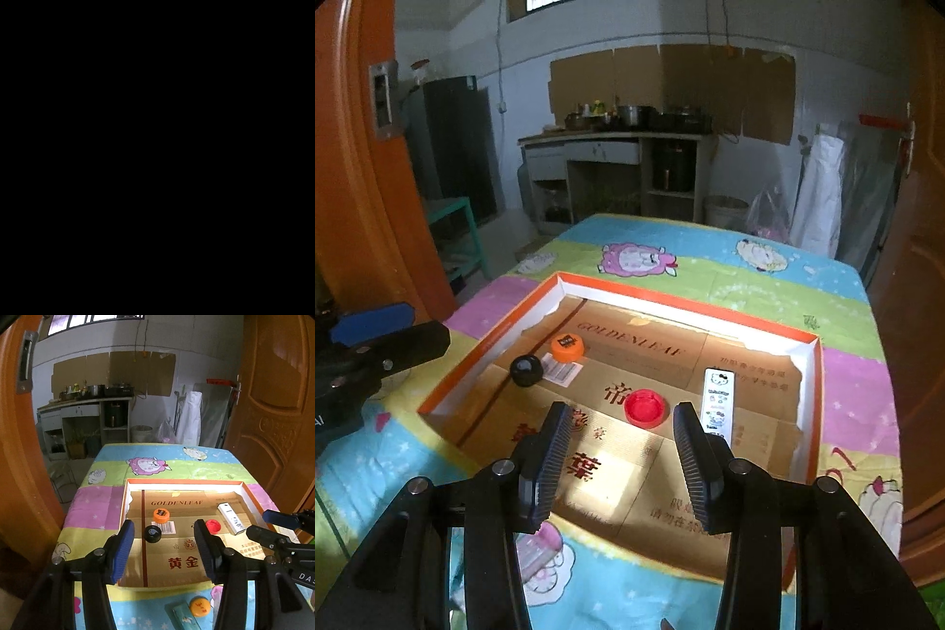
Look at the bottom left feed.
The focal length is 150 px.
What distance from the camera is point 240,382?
0.833 metres

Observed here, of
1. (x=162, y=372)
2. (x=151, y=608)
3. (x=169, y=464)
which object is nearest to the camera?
(x=151, y=608)

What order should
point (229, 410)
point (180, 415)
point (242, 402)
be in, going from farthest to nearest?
point (180, 415), point (229, 410), point (242, 402)

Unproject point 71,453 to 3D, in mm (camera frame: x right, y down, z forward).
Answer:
(-1095, -264, 1670)

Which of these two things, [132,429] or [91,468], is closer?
[91,468]

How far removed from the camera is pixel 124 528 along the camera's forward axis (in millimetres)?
105

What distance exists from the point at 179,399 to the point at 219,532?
1.723m

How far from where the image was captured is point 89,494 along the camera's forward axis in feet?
1.041

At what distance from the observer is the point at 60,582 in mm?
47

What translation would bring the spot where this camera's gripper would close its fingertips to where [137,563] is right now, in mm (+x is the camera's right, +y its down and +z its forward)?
(-39, 92, 67)

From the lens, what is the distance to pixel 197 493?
0.346 meters

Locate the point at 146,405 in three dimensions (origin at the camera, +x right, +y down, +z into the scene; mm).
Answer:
(-162, -941, 1937)

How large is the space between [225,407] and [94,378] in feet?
5.593

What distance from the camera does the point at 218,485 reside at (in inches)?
13.77

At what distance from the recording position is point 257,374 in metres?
0.627

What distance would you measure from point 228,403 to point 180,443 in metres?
0.672

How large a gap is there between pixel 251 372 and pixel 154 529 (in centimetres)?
108.9

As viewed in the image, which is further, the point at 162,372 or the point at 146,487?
the point at 162,372

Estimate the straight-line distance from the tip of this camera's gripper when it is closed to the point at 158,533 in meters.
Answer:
0.114

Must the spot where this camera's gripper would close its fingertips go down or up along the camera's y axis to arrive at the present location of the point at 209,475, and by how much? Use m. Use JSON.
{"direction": "up", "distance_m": 0.036}

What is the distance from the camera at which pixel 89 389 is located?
1398mm

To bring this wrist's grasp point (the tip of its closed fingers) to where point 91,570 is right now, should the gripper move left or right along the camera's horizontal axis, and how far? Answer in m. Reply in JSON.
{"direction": "left", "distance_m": 0.041}

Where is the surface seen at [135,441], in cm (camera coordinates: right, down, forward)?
(-27.8, -38.4, 180.6)

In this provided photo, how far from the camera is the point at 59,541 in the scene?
203 millimetres

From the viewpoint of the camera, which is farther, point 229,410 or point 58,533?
point 229,410

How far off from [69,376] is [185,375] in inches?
66.10

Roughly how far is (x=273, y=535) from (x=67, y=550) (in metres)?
0.296
